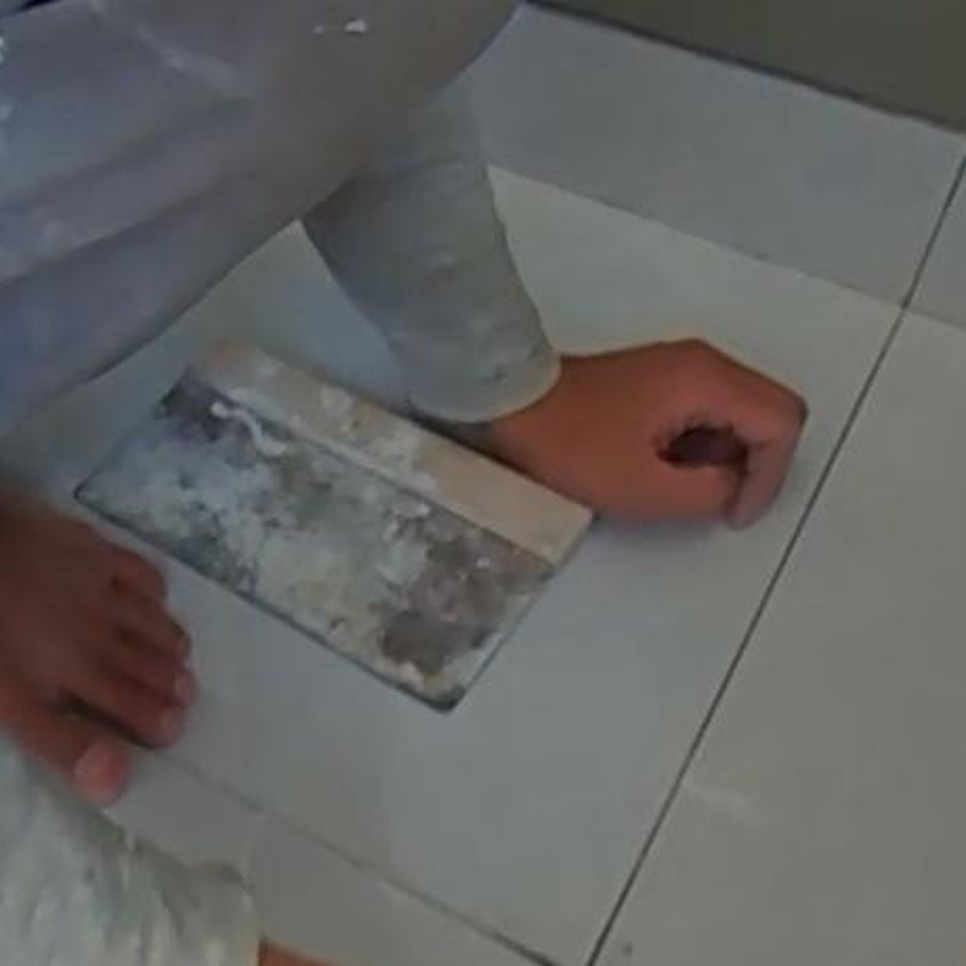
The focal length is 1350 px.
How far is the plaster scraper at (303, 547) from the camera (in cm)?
58.6
